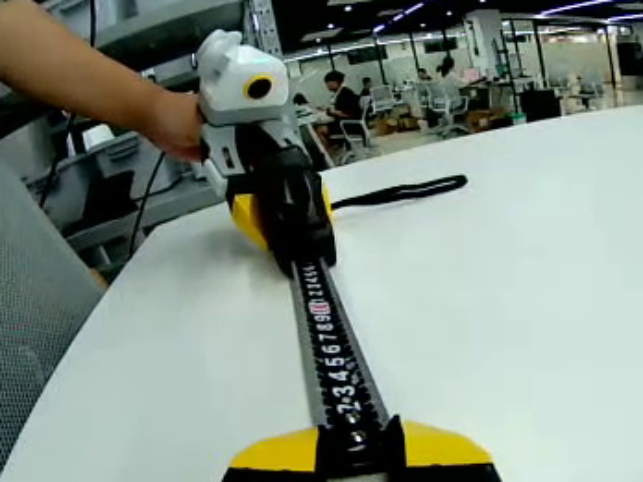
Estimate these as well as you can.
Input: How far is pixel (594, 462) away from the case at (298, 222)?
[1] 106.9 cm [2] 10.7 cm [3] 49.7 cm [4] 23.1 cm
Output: [4] 23.1 cm
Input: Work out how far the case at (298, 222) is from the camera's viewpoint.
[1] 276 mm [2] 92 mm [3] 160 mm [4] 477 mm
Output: [1] 276 mm
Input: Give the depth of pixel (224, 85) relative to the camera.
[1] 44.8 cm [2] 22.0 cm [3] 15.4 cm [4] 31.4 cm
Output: [4] 31.4 cm
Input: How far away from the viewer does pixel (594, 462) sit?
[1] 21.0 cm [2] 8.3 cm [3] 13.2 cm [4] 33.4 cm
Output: [2] 8.3 cm
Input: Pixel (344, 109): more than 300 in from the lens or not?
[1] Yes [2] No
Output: [2] No
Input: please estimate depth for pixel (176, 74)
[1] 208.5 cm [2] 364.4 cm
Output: [1] 208.5 cm
